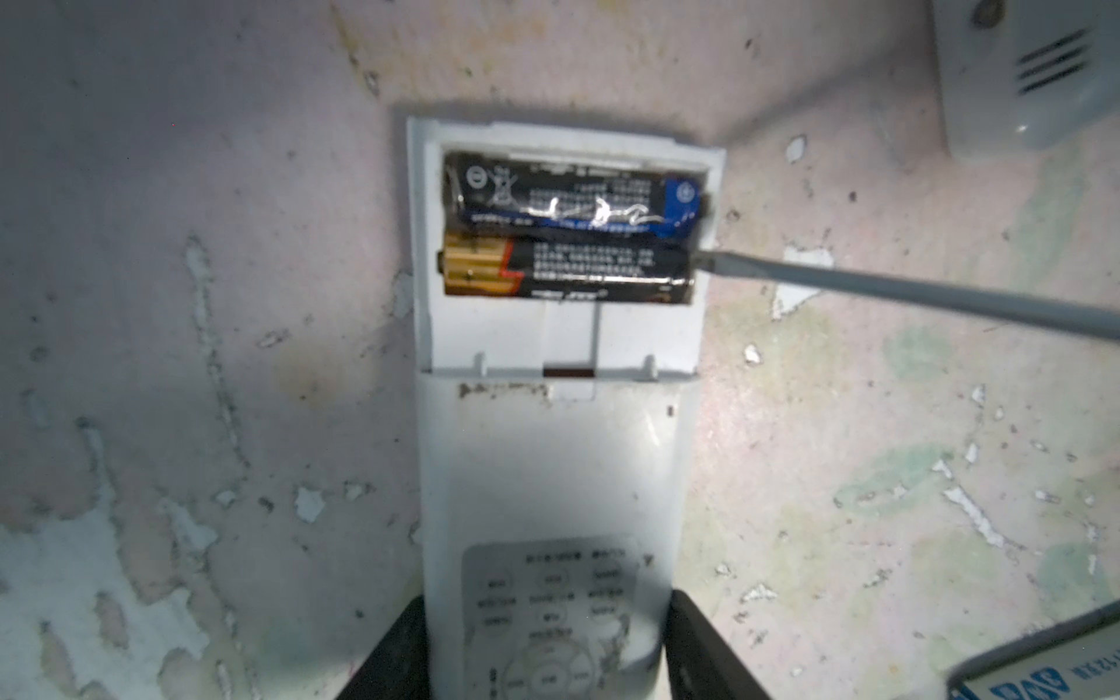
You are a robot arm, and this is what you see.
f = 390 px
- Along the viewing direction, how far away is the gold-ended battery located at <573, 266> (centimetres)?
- 6.6 cm.
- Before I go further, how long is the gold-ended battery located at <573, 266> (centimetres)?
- 4.4 cm.
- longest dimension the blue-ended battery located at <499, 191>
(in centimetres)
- 4.3 cm.
